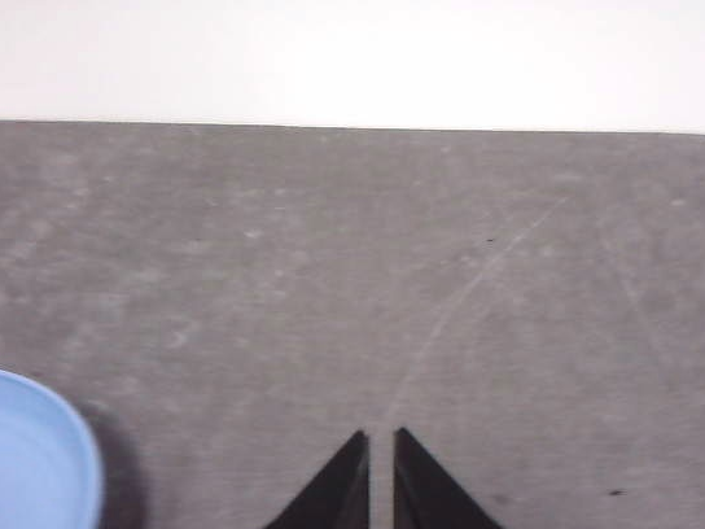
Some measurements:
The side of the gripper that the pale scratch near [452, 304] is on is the right.
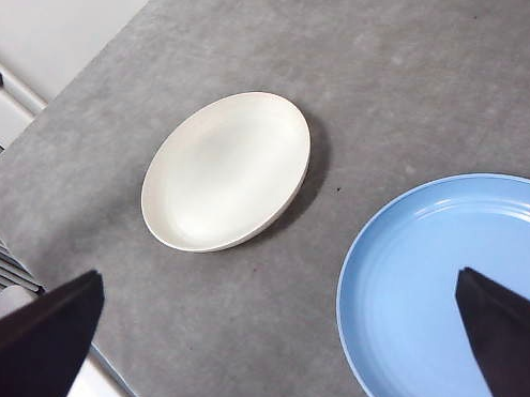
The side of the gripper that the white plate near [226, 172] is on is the left.
